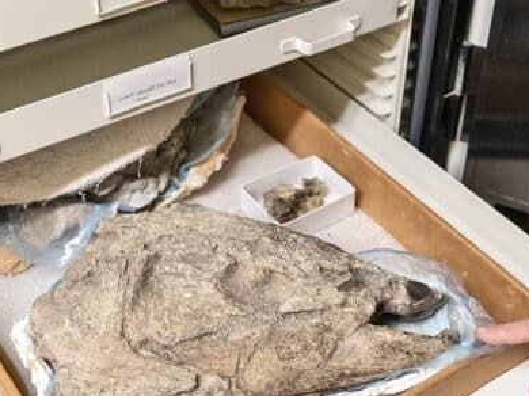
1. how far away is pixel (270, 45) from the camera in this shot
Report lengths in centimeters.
approx. 145 cm
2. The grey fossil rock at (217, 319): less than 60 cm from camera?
no
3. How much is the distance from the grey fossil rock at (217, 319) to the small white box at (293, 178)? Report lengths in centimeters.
approx. 31 cm
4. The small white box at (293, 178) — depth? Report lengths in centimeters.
approx. 159 cm
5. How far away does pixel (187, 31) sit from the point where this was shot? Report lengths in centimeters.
approx. 141 cm
